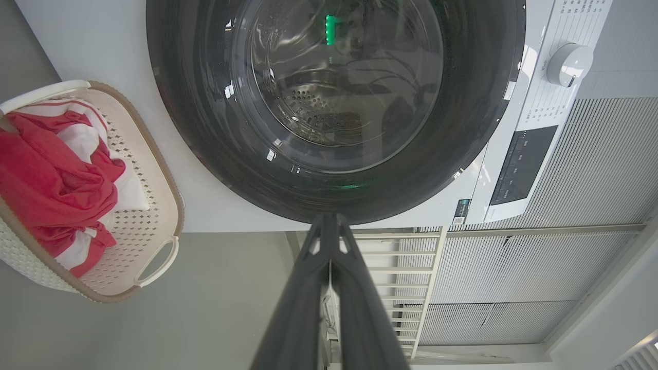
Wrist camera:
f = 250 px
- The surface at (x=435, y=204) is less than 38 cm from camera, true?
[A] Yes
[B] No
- B
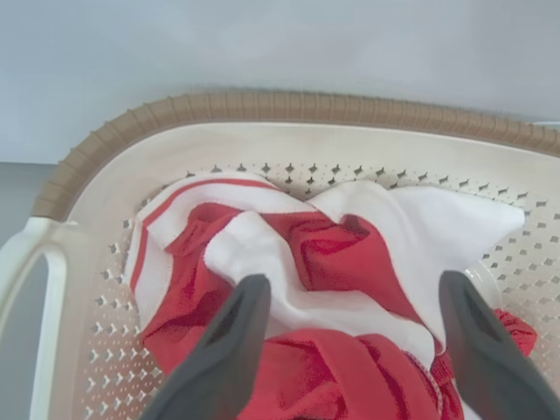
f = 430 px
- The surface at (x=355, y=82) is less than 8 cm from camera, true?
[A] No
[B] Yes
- A
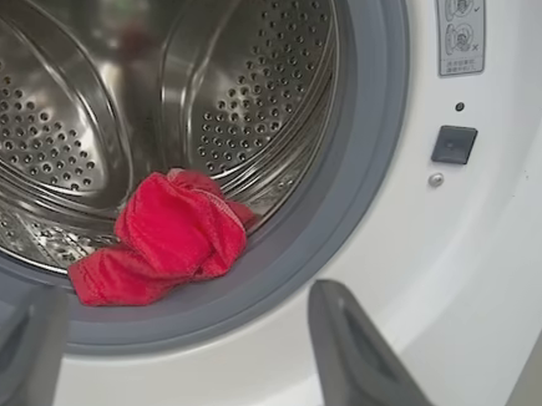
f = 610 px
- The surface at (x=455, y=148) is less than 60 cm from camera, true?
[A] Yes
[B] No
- A
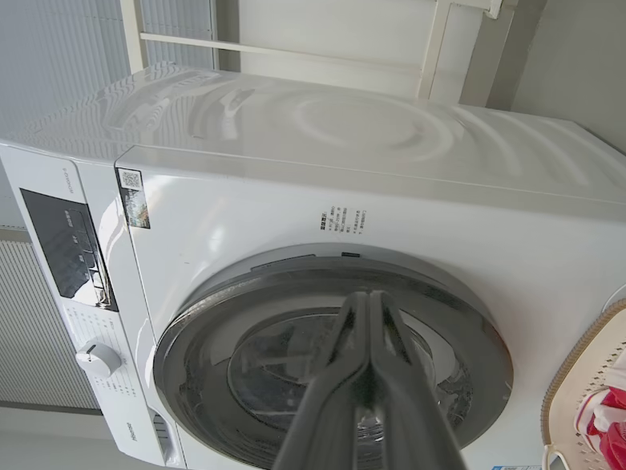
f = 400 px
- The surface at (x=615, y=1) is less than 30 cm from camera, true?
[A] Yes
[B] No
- B
